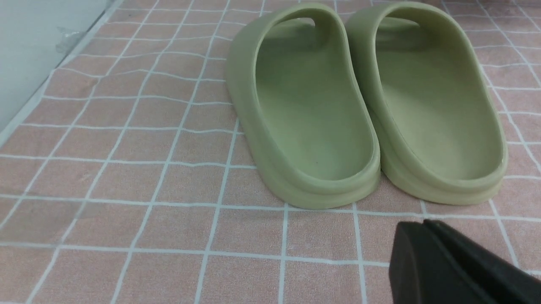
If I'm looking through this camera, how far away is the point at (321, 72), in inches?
14 in.
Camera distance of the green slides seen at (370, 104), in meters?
0.30 m.
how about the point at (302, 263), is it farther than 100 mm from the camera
Yes.
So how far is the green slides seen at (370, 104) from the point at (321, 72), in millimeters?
65 mm.
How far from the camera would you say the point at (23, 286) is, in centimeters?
23 cm.
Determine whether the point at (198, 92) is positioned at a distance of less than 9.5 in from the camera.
No.
